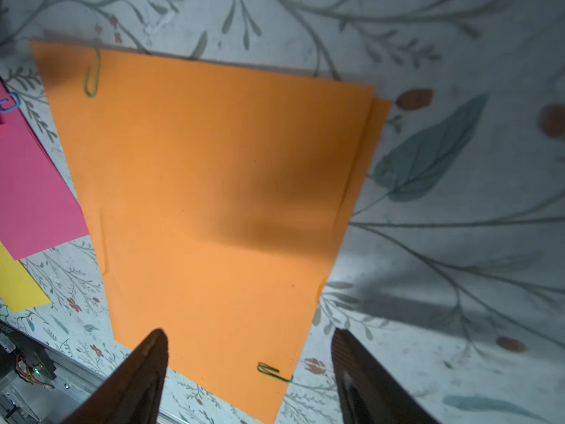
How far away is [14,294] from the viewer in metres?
0.255

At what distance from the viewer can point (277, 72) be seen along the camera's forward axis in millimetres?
78

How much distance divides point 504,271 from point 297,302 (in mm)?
75

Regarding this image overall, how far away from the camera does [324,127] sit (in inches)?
3.21

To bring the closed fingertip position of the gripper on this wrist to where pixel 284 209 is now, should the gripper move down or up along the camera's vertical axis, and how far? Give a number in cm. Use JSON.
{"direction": "up", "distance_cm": 5.0}

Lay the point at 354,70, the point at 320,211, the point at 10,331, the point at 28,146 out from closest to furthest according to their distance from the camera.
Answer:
the point at 354,70 → the point at 320,211 → the point at 28,146 → the point at 10,331

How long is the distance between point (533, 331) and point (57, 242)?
273mm

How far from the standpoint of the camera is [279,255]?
10.9 centimetres

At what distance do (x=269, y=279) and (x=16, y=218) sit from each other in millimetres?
225

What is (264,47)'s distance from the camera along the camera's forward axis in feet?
0.250

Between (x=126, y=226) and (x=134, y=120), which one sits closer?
(x=134, y=120)

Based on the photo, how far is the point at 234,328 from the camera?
0.142 meters

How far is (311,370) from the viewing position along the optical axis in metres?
0.136

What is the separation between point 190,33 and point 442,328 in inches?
5.47

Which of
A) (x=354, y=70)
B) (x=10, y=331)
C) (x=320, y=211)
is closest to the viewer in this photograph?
(x=354, y=70)

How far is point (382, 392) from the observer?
68mm

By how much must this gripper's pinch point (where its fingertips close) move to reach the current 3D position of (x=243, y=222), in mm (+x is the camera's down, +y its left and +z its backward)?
(-45, 7, -12)

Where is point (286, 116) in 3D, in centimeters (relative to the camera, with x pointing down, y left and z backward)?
(-3.1, -0.1, -8.3)

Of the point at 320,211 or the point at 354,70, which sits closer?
the point at 354,70

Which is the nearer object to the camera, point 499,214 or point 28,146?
point 499,214

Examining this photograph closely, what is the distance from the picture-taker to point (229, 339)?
14.7cm

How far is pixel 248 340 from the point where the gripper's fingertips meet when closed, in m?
0.053

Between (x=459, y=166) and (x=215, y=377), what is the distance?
0.189 metres

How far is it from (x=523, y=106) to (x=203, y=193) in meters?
0.106

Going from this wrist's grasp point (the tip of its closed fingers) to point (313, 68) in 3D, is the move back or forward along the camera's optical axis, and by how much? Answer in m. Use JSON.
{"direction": "back", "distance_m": 0.020}

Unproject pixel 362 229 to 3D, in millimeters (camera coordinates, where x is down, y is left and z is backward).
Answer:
(6, -29, -93)

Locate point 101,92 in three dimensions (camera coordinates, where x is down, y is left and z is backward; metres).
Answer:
(-0.052, 0.085, -0.100)
